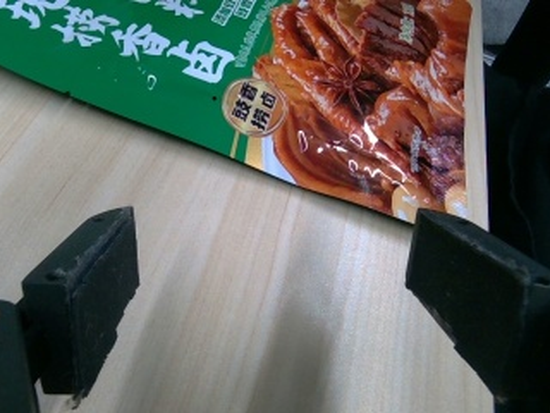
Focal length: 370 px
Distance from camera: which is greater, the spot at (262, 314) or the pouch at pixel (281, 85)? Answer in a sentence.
The pouch at pixel (281, 85), it's more distant.
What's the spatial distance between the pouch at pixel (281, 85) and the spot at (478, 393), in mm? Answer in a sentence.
The distance is about 133 millimetres.
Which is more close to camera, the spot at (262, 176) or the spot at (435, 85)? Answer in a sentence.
That would be the spot at (262, 176).
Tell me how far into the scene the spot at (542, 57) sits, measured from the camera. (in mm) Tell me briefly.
Estimated at 414 millimetres.
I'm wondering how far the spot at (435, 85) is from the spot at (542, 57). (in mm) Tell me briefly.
Around 320 millimetres.
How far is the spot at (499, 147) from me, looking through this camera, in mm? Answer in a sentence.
The camera is 268 millimetres from the spot at (499, 147).
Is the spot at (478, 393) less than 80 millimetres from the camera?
no
